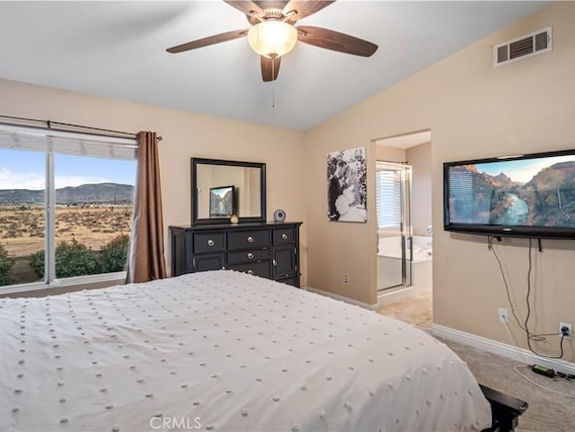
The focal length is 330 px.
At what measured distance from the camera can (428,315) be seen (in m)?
4.09

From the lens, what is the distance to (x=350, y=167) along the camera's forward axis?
4.25 metres

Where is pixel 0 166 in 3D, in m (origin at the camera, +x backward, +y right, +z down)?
(-2.75, -2.47, -0.43)

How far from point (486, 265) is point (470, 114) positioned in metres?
1.39

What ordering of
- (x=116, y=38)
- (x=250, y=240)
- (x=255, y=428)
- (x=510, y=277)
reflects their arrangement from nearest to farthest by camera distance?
(x=255, y=428)
(x=116, y=38)
(x=510, y=277)
(x=250, y=240)

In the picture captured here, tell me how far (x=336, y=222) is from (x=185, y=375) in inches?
142

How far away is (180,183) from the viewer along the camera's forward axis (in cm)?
366

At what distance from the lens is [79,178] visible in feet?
10.3

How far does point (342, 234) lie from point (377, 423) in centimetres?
345

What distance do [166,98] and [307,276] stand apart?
305 centimetres

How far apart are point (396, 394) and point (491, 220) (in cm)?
237

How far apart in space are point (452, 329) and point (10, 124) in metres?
4.41

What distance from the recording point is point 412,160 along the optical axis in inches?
240

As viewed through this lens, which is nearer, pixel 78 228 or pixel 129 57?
pixel 129 57

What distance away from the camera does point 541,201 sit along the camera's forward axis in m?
2.64

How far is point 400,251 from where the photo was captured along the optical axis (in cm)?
533

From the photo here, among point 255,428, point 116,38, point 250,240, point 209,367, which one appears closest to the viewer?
point 255,428

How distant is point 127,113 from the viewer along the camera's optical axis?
3.29 metres

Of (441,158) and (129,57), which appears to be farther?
(441,158)

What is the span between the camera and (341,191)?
14.4 ft

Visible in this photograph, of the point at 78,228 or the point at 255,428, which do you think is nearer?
the point at 255,428

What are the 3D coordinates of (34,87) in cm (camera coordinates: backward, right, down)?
(-278, -219, -111)

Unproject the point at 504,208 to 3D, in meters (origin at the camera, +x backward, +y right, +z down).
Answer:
(-2.84, 1.82, -0.06)
